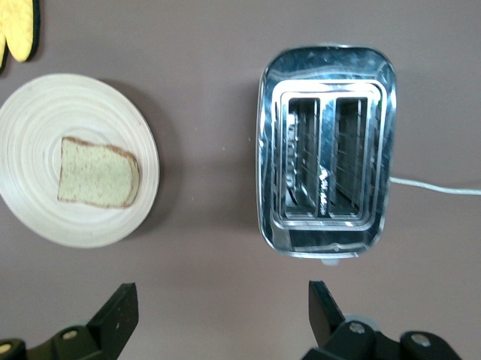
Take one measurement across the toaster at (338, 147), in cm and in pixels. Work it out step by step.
True size ~ 23.7 cm
Endpoints: (289, 49), (380, 232)
Size in pixels = sqrt((380 - 289)**2 + (232 - 49)**2) = 204 px
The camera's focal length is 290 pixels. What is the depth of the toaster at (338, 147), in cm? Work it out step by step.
Distance from the camera = focal length * true size / size in pixels = 290 * 23.7 / 204 = 33.7 cm
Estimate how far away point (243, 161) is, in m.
0.520
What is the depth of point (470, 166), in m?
0.500
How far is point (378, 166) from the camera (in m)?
0.332
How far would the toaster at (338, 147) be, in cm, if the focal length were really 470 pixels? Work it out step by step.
Distance from the camera = focal length * true size / size in pixels = 470 * 23.7 / 204 = 54.6 cm
